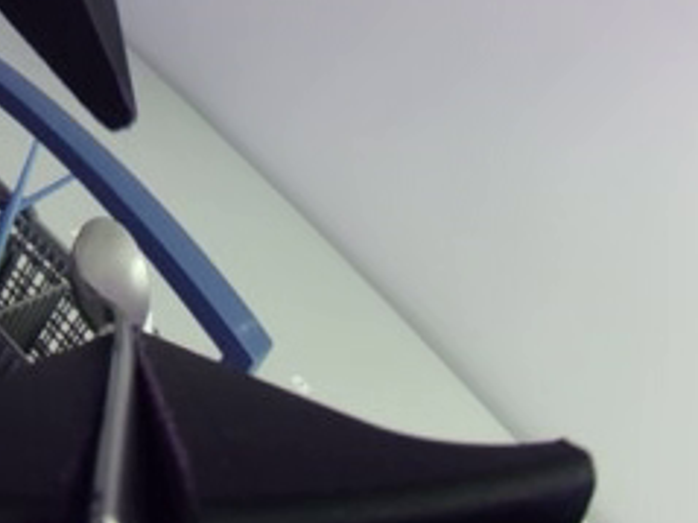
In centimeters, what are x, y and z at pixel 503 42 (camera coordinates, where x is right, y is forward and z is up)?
(19.4, 74.4, 24.5)

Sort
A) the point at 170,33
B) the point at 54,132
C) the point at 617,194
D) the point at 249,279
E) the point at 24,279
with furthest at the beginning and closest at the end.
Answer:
the point at 170,33 → the point at 617,194 → the point at 249,279 → the point at 24,279 → the point at 54,132

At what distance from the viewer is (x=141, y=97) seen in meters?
0.83

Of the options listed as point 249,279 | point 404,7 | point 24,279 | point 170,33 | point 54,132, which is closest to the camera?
point 54,132

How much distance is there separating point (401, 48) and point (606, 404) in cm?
50.0

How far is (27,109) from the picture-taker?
0.697ft

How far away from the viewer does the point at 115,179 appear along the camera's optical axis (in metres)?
0.22

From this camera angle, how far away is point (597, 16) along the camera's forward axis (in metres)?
0.69

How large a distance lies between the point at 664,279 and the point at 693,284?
0.125 feet

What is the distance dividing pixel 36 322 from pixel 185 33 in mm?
708

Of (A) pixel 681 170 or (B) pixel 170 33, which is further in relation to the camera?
(B) pixel 170 33

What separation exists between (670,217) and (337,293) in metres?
0.40

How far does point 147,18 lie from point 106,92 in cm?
90.1

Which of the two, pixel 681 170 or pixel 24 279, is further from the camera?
pixel 681 170

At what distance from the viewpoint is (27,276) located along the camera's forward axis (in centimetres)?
33.3

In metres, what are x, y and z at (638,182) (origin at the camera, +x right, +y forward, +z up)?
(0.338, 0.709, 0.075)

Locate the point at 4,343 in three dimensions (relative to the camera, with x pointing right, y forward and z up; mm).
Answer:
(-144, 255, -38)

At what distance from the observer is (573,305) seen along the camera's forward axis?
0.76 metres

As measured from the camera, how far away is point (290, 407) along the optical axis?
0.220 feet

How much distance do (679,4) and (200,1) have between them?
664mm

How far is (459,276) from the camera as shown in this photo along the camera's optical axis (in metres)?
0.81

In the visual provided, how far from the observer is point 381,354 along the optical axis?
727 millimetres

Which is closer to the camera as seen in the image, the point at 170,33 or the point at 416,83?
the point at 416,83
